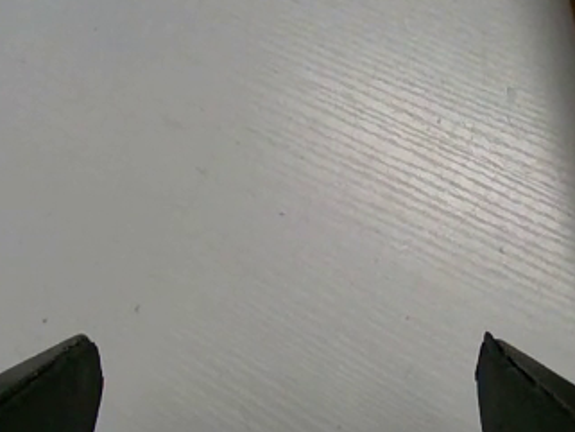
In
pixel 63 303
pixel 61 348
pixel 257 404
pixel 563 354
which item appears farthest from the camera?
pixel 63 303

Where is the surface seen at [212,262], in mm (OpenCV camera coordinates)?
(-31, 19, 289)

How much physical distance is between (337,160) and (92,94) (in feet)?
0.37

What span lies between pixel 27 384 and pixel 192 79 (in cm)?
20.7

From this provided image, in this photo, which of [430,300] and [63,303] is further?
[63,303]

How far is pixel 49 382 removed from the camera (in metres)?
0.12

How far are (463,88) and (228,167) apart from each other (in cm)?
9.9

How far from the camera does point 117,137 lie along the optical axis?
1.006 feet

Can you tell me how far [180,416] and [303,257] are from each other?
82 mm

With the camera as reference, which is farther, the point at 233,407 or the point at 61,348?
the point at 233,407

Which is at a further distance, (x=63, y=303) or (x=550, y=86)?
(x=63, y=303)

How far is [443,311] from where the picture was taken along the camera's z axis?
265 millimetres

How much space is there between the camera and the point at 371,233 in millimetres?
276

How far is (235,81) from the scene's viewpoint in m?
0.30

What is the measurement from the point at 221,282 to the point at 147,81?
0.303 ft

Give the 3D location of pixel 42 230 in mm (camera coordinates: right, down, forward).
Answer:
(-106, 7, 308)

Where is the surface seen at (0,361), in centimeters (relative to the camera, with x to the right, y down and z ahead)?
(-12.4, 6.3, 30.3)

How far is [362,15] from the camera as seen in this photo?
29.1 cm

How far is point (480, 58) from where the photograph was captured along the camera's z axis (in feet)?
0.91

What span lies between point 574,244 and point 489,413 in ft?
0.46

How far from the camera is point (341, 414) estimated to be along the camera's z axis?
26.7 centimetres

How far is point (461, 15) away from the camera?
0.28m

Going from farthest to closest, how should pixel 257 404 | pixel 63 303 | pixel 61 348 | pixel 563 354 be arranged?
pixel 63 303, pixel 257 404, pixel 563 354, pixel 61 348
